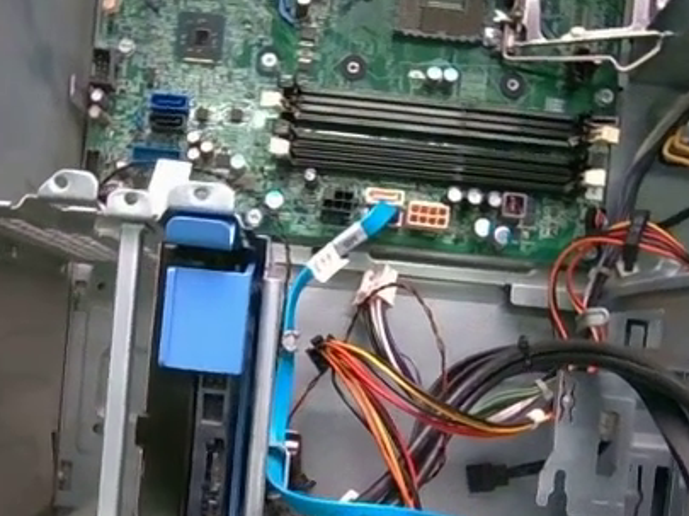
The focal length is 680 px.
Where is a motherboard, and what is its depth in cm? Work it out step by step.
Pixel: (330, 79)
Edges: (87, 90), (615, 107)
Apparent size = √((615 - 87)² + (107 - 90)²) = 528 px
Real size ≈ 24.5 cm
Depth = focal length × real size / apparent size = 680 × 24.5 / 528 = 31.6 cm
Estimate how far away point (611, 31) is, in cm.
29.4
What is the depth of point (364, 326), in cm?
31.0
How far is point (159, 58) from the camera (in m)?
0.311
